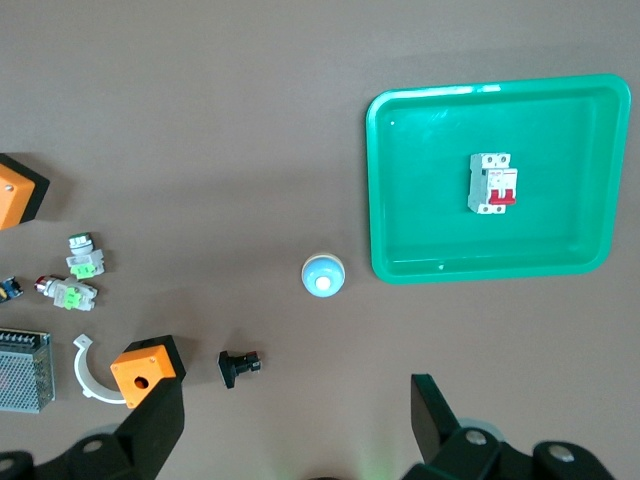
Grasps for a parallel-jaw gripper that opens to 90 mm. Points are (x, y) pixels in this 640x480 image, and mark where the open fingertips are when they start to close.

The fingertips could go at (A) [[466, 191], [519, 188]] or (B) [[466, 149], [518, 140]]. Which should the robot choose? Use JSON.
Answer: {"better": "A", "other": "misses"}

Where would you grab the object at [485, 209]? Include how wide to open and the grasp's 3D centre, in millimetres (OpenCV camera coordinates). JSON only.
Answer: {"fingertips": [[463, 184], [522, 185]], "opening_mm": 77, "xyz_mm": [222, -74, 501]}

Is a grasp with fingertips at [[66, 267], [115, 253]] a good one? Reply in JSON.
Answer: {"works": true}

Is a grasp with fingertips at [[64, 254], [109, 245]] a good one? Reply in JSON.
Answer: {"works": true}

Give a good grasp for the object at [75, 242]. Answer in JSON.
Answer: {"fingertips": [[62, 250], [116, 255]]}

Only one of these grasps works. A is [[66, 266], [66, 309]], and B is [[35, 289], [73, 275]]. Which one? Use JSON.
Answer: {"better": "A", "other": "slips"}

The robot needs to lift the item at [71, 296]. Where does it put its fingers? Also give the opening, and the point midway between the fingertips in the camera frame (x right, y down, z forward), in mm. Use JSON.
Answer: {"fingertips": [[52, 302], [55, 262]], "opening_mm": 69, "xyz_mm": [-413, 63, 591]}

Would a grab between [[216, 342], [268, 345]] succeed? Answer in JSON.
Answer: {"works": false, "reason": "misses"}

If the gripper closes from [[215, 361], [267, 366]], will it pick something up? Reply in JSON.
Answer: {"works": true}

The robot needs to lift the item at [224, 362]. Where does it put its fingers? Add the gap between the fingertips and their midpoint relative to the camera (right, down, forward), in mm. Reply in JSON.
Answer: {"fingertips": [[214, 351], [265, 369]], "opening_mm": 86, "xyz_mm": [-132, 191, 621]}

